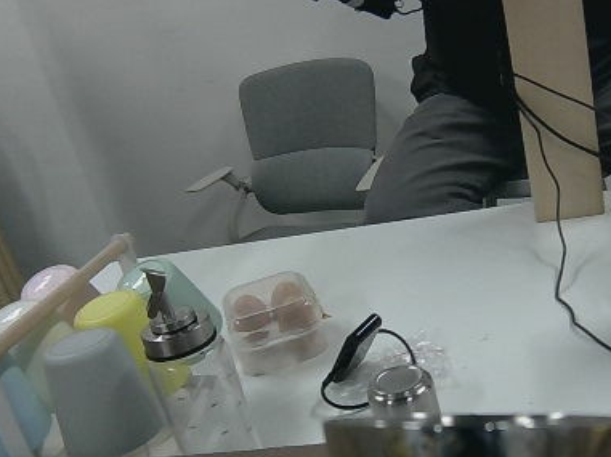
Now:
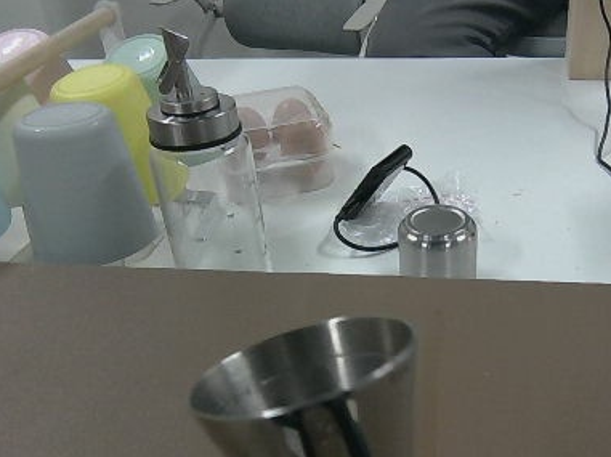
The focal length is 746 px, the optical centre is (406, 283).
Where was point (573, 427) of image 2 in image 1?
out of view
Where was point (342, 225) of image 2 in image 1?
[329, 388]
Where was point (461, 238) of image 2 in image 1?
[420, 391]
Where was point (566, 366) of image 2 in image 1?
out of view
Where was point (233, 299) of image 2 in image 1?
out of view
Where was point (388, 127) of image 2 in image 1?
[376, 290]
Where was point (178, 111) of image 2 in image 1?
[164, 330]
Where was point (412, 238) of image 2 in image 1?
[379, 398]
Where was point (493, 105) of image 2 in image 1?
[468, 256]
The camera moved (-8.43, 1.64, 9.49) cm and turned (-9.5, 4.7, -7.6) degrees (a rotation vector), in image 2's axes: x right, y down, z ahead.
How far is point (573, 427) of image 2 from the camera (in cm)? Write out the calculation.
In image 1: out of view, so can't triangulate
Estimated depth ~ 28.8 cm
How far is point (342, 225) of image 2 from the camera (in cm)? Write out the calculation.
In image 1: (329, 388)
Lens distortion: small
Corrected for the turn = (329, 388) rotated by (9.5, -4.7, 7.6) degrees = (262, 249)
Disparity in x = 262 - 342 = -80 px
Pixels from centre = 262 - 406 = -144 px
Depth = (focal length * move right - pixels from centre * move ahead) / disparity = (746 * (-8.43) - (-144) * 9.49) / (-80) = (-6288.78 - (-1366.56)) / (-80) = -4922.22 / (-80) = 61.5 cm
